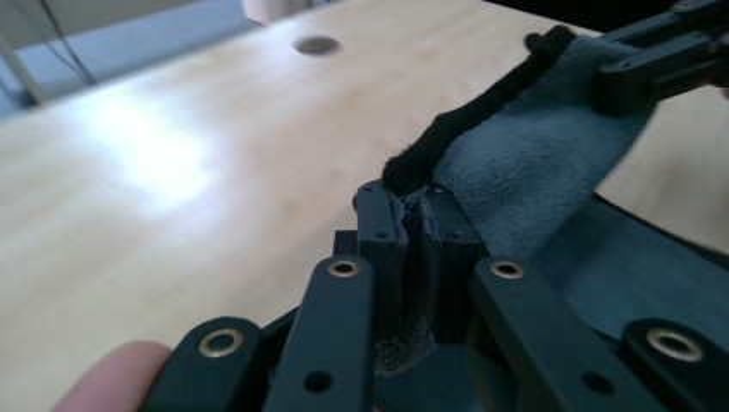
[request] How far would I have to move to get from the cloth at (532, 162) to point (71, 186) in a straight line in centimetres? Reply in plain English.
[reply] approx 28.6 centimetres
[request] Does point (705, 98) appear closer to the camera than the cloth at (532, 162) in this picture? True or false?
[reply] false
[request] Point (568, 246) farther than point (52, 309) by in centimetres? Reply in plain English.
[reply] Depth difference is 3.5 centimetres.
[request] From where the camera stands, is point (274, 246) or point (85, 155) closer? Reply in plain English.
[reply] Point (274, 246) sits closer.
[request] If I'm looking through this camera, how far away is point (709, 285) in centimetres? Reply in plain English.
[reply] Somewhere near 20.8 centimetres.
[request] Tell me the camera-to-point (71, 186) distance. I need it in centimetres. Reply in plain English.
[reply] It's 25.2 centimetres away.
